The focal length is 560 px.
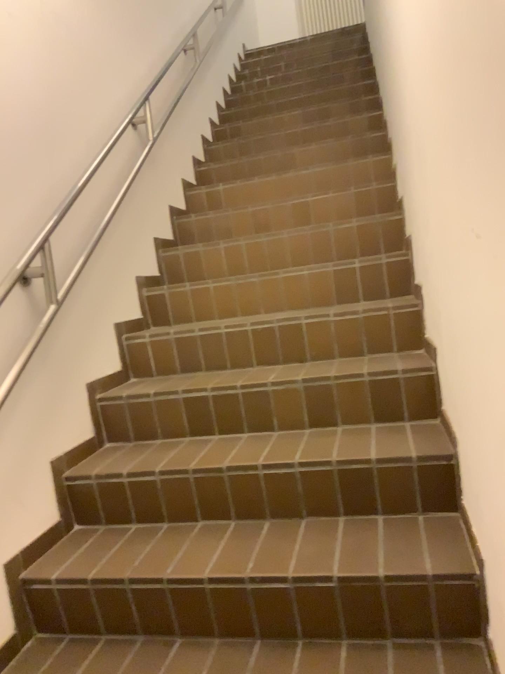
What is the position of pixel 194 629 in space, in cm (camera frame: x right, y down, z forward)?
(-14, 76, 143)

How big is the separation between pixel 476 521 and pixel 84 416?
1.31 m

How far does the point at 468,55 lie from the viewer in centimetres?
78

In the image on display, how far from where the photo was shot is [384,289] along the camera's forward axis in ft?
7.34

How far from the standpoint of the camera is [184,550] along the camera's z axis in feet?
4.98

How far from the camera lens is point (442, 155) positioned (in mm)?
1149

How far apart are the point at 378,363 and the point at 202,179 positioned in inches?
79.7

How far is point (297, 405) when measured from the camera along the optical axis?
188 cm

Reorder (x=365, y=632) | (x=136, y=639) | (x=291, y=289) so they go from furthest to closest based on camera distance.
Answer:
(x=291, y=289) > (x=136, y=639) > (x=365, y=632)

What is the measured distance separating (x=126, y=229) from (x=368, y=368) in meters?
1.24

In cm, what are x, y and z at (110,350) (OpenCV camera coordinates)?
(-55, 8, 220)

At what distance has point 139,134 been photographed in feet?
8.83

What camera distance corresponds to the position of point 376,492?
1.57 meters

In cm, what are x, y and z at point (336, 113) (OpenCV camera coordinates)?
(58, -147, 383)

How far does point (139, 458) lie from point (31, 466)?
1.08 ft

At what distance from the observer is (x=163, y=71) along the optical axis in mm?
3125

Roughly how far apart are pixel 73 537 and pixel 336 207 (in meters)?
1.92

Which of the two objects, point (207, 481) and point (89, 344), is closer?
point (207, 481)

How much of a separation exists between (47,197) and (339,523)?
4.50ft

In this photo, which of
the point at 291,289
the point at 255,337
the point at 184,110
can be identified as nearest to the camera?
the point at 255,337

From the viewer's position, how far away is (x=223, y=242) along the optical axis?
2.82 meters

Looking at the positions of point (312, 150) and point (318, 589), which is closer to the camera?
point (318, 589)

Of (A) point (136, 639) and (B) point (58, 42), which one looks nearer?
(A) point (136, 639)
